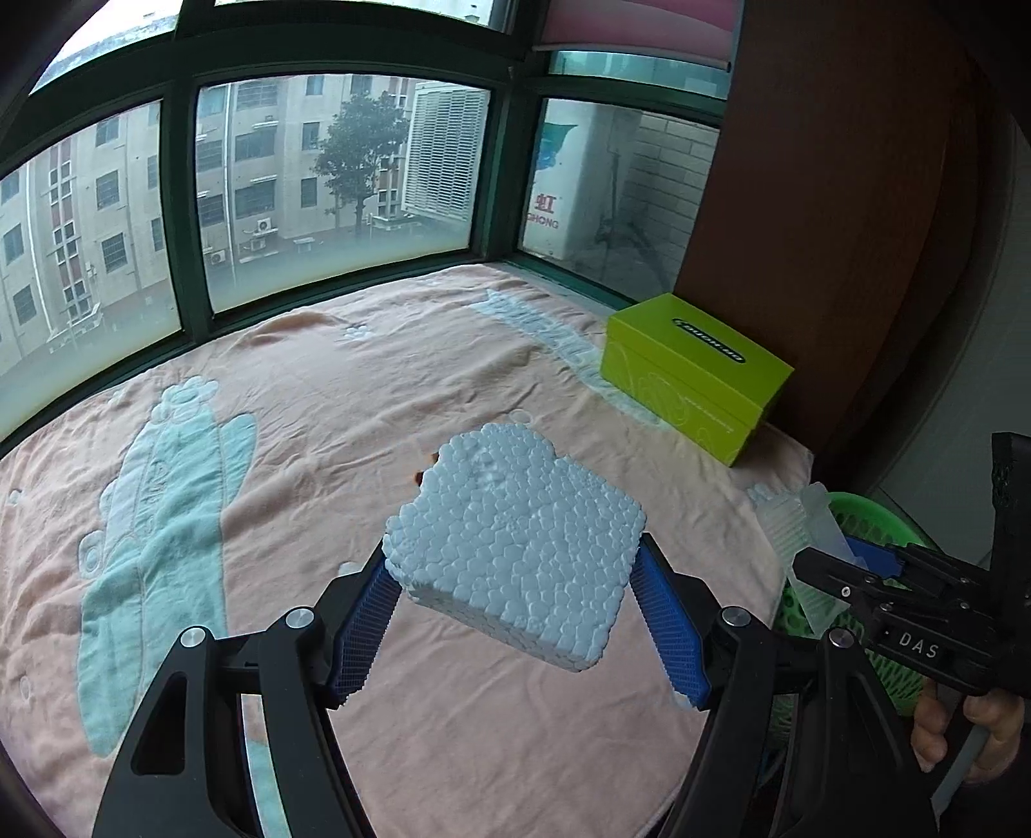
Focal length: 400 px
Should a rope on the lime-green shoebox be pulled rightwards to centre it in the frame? no
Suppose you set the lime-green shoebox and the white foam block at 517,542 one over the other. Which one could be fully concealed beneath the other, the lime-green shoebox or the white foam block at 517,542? the white foam block
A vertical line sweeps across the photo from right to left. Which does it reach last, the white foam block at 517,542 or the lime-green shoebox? the white foam block
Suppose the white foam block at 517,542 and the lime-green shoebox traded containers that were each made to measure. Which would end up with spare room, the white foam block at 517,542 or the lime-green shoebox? the white foam block
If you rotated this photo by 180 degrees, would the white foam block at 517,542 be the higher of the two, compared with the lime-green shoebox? yes
